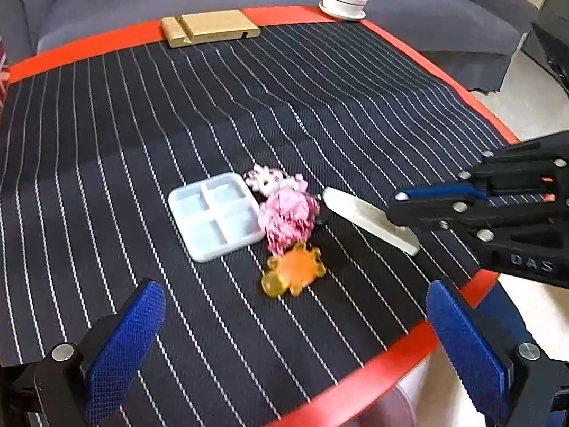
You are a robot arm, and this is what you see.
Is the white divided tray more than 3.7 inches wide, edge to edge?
nope
